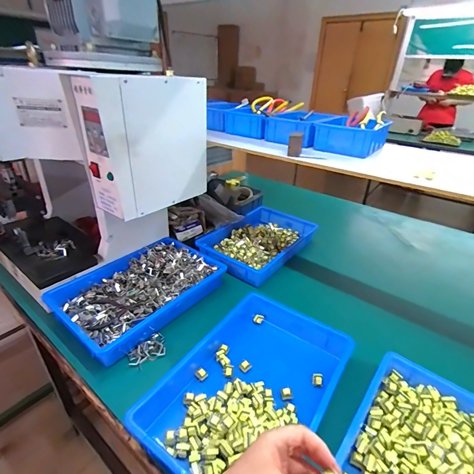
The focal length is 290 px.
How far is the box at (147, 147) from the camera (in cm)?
64.2
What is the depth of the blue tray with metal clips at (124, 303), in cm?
71.8
